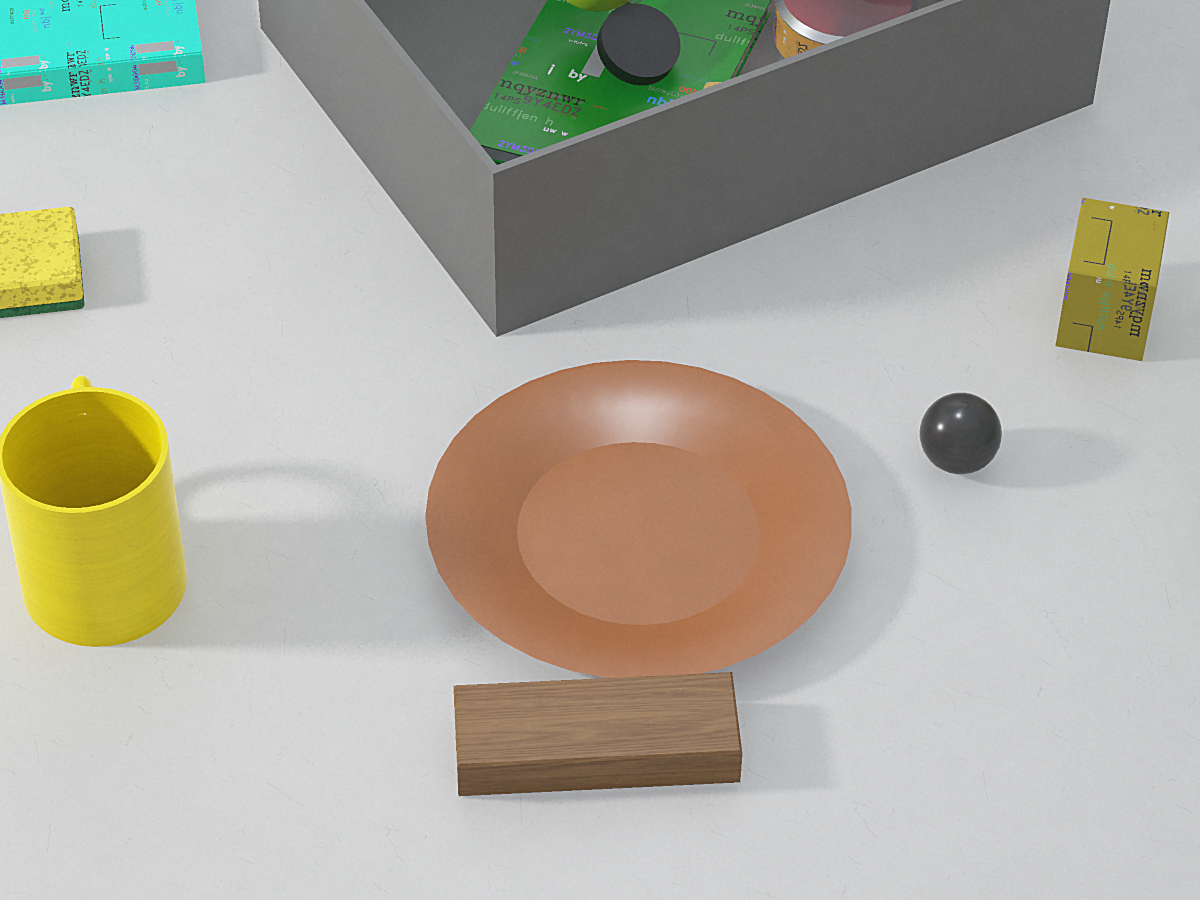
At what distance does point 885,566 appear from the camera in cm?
156.6

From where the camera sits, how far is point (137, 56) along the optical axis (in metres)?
1.795

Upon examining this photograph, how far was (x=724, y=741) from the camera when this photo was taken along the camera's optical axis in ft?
4.781

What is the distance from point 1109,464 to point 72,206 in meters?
0.600

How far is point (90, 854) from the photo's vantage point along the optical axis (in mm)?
1440

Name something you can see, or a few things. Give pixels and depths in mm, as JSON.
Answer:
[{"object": "ball", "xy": [960, 433], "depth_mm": 1579}, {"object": "block", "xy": [597, 734], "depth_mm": 1459}]

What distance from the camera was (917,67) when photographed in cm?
170.5

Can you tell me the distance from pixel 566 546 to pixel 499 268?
167mm

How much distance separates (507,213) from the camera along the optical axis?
161.2 cm

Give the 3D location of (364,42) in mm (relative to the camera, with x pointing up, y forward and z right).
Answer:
(225, 1691, -130)

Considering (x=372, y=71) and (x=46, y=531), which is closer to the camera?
(x=46, y=531)

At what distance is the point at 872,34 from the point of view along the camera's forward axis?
1667 mm

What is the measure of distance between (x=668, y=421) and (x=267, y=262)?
25.6 centimetres

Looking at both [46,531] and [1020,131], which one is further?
[1020,131]

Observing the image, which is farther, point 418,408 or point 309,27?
point 309,27

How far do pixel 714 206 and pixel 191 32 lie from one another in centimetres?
34.4

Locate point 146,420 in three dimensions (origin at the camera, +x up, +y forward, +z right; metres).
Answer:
(0.014, 1.503, -0.222)

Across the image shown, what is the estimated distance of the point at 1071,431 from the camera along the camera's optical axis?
163.1 centimetres
